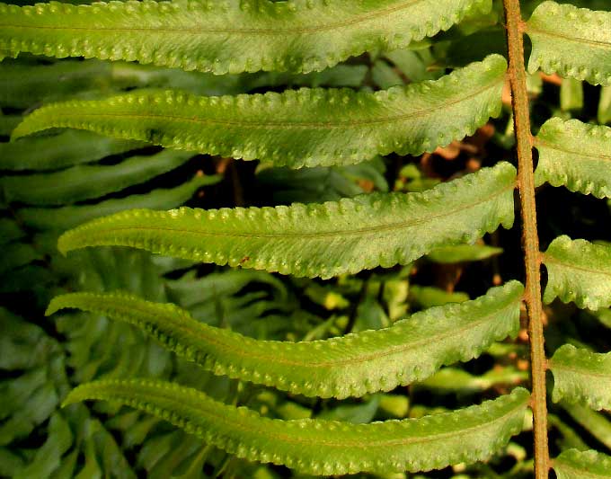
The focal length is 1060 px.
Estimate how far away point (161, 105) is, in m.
0.196
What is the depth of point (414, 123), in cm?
20.4
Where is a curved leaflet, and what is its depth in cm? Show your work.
Position in the image: (294, 119)
Edges: (13, 134), (499, 109)
Size in pixels = sqrt((499 - 13)^2 + (134 - 109)^2) = 487 px
Actual size ≈ 9.2 cm
Distance = focal length * actual size / size in pixels = 1060 * 9.2 / 487 = 20.0 cm
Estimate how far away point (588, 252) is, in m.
0.210
